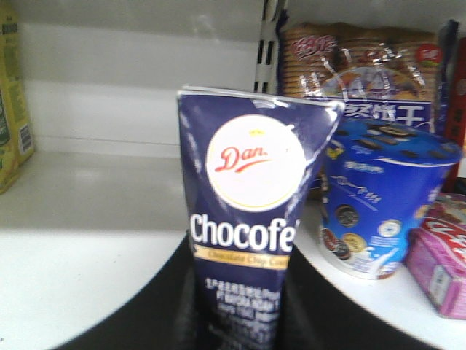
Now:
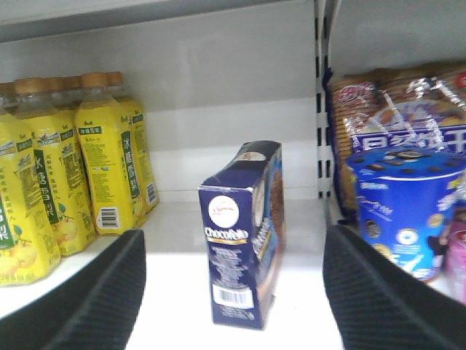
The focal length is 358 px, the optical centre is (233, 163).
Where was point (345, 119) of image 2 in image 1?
[300, 77]
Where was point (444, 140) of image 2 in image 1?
[396, 115]
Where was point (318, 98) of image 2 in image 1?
[261, 45]
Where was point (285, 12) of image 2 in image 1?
out of view
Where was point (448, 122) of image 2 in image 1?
[403, 96]
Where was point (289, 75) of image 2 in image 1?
[233, 9]
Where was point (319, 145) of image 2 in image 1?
hidden
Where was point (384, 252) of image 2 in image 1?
[357, 243]
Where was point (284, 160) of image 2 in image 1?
hidden
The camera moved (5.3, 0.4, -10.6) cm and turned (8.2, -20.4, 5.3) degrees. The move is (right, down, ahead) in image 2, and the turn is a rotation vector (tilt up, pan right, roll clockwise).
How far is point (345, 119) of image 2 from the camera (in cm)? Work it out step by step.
Match in image 1: (300, 77)
Lens distortion: small
Without the rotation = (300, 77) rotated by (-8.2, 20.4, -5.3) degrees = (437, 109)
Parallax in x = 437 − 345 = 92 px
Pixels from centre = 437 − 233 = 204 px
Depth = (focal length × move right − pixels from centre × move ahead) ÷ parallax = (358 × 5.3 − 204 × (-10.6)) ÷ 92 = (1897.4 − (-2162.4)) ÷ 92 = 4059.8 ÷ 92 = 44.1 cm
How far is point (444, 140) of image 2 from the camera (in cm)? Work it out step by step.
Match in image 1: (396, 115)
Lens distortion: small
Without the rotation = (396, 115) rotated by (-8.2, 20.4, -5.3) degrees = (580, 135)
Parallax in x = 580 − 444 = 136 px
Pixels from centre = 580 − 233 = 347 px
Depth = (focal length × move right − pixels from centre × move ahead) ÷ parallax = (358 × 5.3 − 347 × (-10.6)) ÷ 136 = (1897.4 − (-3678.2)) ÷ 136 = 5575.6 ÷ 136 = 41.0 cm
